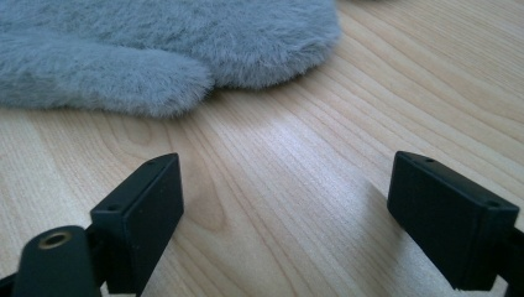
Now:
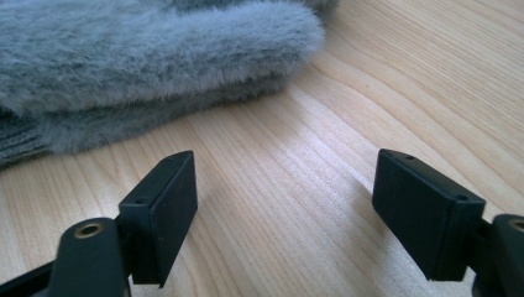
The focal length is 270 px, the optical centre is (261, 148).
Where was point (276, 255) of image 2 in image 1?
[230, 110]
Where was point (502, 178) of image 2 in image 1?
[406, 56]
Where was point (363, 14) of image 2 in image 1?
out of view
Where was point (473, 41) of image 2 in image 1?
out of view
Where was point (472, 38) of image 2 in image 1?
out of view
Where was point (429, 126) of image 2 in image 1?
[354, 26]
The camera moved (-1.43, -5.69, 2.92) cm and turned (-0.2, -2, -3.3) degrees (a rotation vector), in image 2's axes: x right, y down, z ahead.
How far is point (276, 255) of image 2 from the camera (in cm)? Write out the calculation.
In image 1: (230, 110)
Lens distortion: small
Without the rotation = (230, 110) rotated by (0.2, 2, 3.3) degrees = (242, 108)
Parallax in y = 108 - 255 = -147 px
Pixels from centre = 108 - 148 = -40 px
Depth = (focal length × move down - pixels from centre × move ahead) / parallax = (270 × (-5.69) - (-40) × 2.92) / (-147) = (-1536.3 - (-116.8)) / (-147) = -1419.5 / (-147) = 9.7 cm
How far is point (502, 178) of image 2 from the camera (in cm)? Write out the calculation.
In image 1: (406, 56)
Lens distortion: small
Without the rotation = (406, 56) rotated by (0.2, 2, 3.3) degrees = (424, 62)
Parallax in y = 62 - 178 = -116 px
Pixels from centre = 62 - 148 = -86 px
Depth = (focal length × move down - pixels from centre × move ahead) / parallax = (270 × (-5.69) - (-86) × 2.92) / (-116) = (-1536.3 - (-251.12)) / (-116) = -1285.18 / (-116) = 11.1 cm
